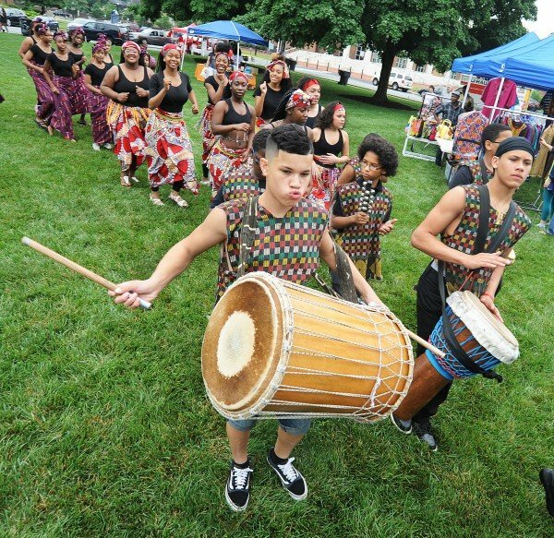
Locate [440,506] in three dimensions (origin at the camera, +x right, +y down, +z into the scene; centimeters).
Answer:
(98, 142, 265)

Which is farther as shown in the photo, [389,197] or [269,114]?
[269,114]

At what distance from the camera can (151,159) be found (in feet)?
20.0

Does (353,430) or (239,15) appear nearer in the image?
(353,430)

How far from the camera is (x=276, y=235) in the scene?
86.1 inches

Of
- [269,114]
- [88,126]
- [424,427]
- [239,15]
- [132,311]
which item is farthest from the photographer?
[239,15]

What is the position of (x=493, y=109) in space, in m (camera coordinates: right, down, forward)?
(4.82, -3.55, 9.86)

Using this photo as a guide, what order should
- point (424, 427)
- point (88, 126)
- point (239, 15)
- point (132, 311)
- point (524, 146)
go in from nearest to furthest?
point (524, 146) → point (424, 427) → point (132, 311) → point (88, 126) → point (239, 15)

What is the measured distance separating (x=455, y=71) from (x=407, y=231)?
437 inches

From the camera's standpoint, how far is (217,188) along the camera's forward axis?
17.8 feet

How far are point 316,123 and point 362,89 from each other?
3025 centimetres

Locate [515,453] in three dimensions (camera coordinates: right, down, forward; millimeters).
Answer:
(1654, 1280, 3072)

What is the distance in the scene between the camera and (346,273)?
2322 mm

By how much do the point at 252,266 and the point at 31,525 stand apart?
1.70 metres

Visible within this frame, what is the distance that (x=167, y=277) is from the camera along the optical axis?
2158 millimetres

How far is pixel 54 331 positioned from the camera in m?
3.52

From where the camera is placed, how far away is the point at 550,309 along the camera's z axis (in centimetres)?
517

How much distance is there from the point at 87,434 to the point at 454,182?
3226 millimetres

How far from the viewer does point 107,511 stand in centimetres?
234

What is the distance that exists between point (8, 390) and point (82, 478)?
2.91 feet

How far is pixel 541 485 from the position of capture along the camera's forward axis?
2869 mm

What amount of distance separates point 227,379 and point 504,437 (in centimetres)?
236

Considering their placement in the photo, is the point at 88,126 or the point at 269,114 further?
the point at 88,126
